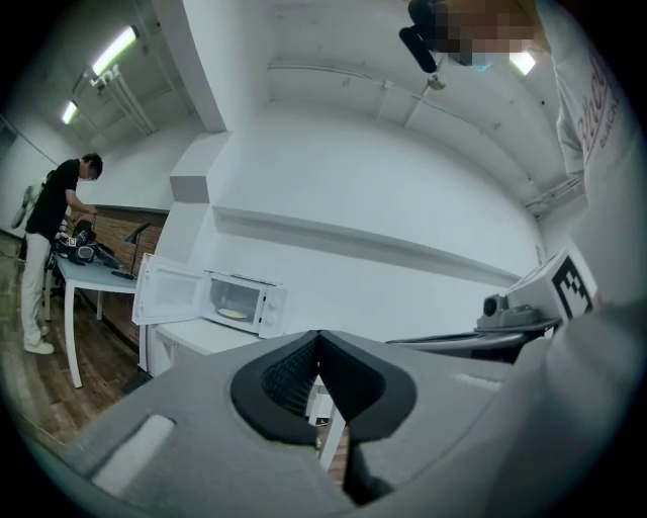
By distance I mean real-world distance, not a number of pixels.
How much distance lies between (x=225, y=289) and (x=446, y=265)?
181.6 centimetres

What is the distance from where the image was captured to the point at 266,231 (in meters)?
1.13

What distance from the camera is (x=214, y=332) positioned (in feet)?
1.77

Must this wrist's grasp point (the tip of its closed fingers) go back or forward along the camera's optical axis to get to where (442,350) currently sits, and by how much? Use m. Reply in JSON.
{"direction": "back", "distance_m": 0.039}

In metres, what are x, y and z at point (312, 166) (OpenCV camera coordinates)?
(-0.080, -0.740, 1.124)

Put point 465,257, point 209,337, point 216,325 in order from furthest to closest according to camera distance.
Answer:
point 465,257 → point 216,325 → point 209,337

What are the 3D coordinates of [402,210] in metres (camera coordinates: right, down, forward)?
(0.634, -0.372, 1.102)

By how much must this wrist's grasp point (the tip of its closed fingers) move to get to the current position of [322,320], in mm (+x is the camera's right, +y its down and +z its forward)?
(-7, 380, 905)

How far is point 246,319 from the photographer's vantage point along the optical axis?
0.72 meters

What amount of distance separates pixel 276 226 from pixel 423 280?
1.28 meters

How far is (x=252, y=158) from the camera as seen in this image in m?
1.11

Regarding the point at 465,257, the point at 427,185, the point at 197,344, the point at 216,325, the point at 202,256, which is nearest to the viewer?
the point at 197,344

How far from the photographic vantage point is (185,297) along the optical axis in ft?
1.74

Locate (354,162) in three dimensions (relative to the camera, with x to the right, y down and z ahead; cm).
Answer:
(27.2, -82.4, 117.8)

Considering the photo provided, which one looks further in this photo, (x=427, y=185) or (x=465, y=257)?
(x=427, y=185)

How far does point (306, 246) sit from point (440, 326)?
4.343 ft

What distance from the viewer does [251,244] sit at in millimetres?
1096

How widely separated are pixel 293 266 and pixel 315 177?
701mm

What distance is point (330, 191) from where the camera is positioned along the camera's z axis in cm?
107.5

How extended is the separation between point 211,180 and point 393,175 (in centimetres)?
147.5

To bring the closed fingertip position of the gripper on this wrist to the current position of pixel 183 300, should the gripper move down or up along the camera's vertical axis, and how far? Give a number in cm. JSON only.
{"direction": "down", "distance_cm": 13.6}

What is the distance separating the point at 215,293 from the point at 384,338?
46.43 inches

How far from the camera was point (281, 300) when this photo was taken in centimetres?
66.3

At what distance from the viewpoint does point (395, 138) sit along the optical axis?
1.36 m

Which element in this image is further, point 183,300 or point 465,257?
point 465,257

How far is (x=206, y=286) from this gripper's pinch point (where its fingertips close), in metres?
0.82

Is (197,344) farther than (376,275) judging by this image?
No
